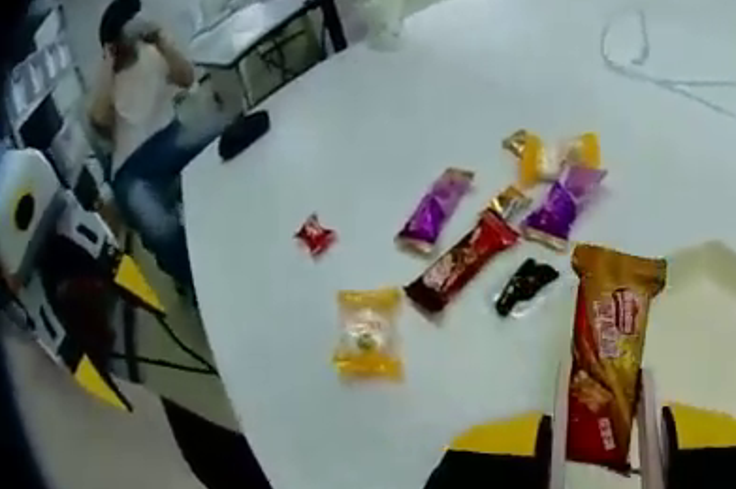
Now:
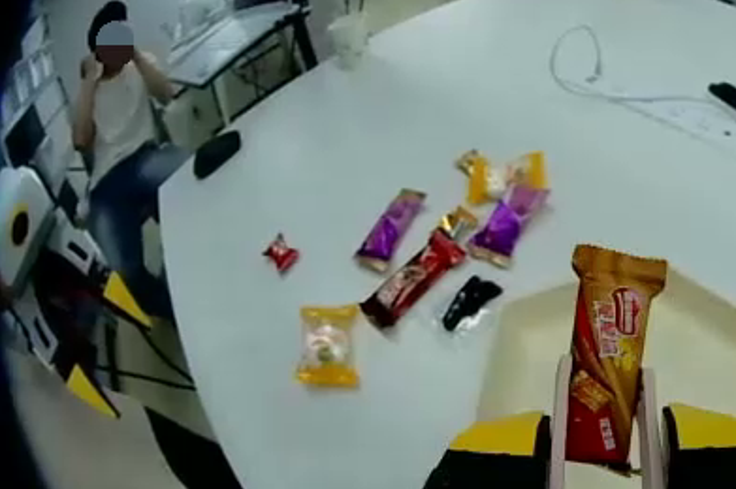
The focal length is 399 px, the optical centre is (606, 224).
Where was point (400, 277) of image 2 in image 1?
[448, 259]
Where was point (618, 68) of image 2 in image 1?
[663, 52]
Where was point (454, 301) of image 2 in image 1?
[508, 285]
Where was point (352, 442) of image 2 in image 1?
[395, 434]
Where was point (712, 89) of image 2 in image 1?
out of view
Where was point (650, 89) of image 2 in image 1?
[697, 73]
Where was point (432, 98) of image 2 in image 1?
[473, 78]
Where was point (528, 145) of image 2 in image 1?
[580, 127]
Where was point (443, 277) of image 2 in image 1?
[495, 260]
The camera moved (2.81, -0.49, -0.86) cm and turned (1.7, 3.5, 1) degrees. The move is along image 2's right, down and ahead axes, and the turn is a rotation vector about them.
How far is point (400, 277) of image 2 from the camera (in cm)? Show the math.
Match in image 1: (448, 259)
Lens distortion: too large to triangulate
Depth: about 28.5 cm
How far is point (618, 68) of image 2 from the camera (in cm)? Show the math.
Match in image 1: (663, 52)
Lens distortion: too large to triangulate
Depth: about 55.3 cm
